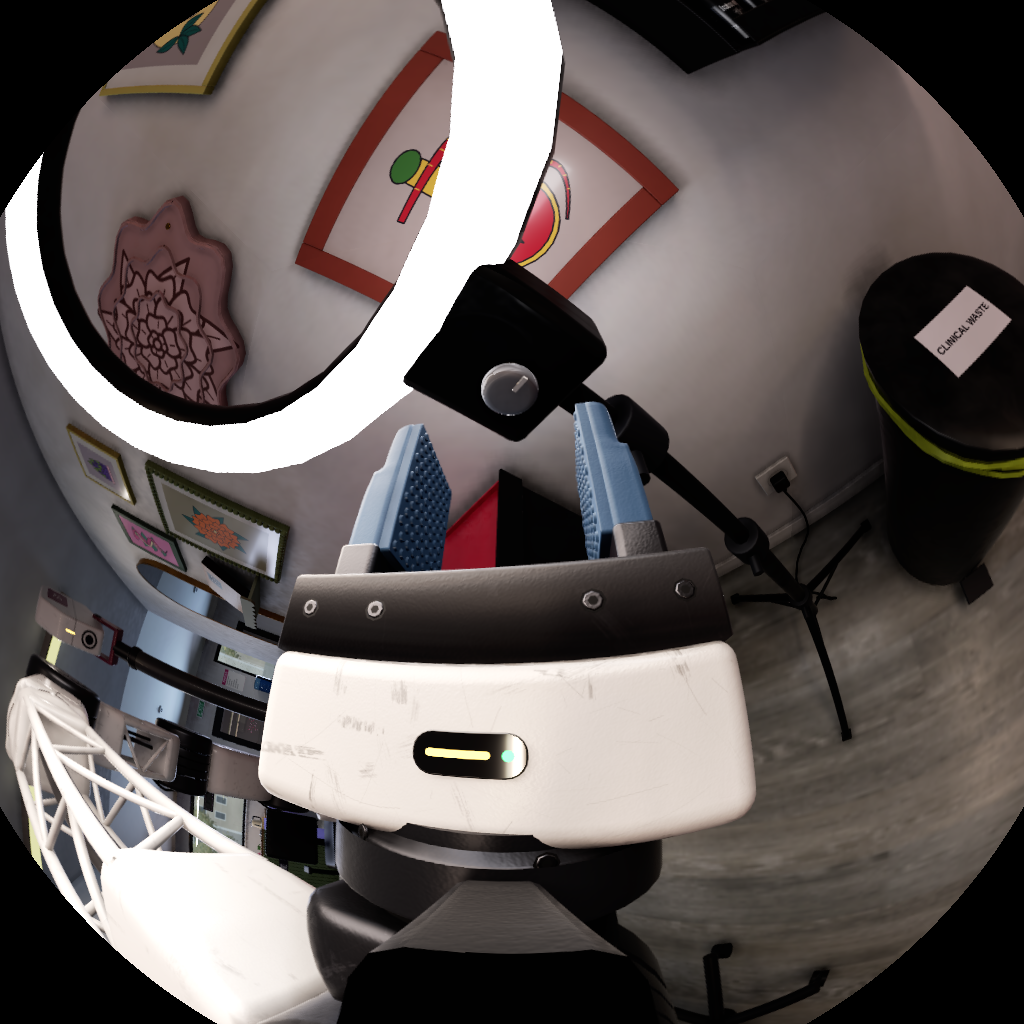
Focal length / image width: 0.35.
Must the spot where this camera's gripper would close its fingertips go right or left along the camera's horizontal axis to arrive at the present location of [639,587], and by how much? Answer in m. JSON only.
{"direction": "right", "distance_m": 0.026}

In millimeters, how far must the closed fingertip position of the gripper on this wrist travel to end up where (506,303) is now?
70

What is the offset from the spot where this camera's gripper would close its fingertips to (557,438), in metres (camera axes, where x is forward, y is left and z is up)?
(0.421, -0.074, 0.094)

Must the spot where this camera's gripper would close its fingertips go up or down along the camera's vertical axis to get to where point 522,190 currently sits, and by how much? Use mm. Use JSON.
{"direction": "up", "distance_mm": 105}

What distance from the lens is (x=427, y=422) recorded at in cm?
52.5

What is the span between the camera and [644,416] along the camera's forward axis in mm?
204

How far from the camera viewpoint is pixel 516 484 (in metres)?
0.571

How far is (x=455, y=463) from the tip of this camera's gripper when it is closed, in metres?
0.478

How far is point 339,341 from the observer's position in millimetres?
407

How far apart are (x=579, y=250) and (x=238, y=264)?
1.434 feet

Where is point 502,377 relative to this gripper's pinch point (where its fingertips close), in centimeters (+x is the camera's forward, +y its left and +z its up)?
(1.7, 0.2, 3.6)

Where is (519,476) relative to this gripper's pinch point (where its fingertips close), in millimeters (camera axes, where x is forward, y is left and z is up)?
(489, -15, 40)

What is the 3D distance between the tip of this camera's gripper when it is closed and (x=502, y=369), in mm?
43

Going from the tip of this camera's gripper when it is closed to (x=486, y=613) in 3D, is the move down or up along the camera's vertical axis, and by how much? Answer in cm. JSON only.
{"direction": "down", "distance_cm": 4.1}

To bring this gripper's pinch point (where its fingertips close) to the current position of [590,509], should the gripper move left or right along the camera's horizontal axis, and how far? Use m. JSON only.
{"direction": "right", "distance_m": 0.023}

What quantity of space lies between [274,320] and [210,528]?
0.693 m

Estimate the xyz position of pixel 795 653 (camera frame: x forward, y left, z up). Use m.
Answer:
(0.634, -0.699, -0.349)

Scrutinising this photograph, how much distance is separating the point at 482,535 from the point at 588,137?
56.9 cm

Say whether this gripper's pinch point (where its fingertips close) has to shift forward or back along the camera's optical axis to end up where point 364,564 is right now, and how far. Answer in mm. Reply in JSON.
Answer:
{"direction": "back", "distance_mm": 48}

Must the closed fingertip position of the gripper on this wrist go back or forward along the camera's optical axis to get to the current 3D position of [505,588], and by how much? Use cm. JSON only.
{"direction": "back", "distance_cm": 6.3}
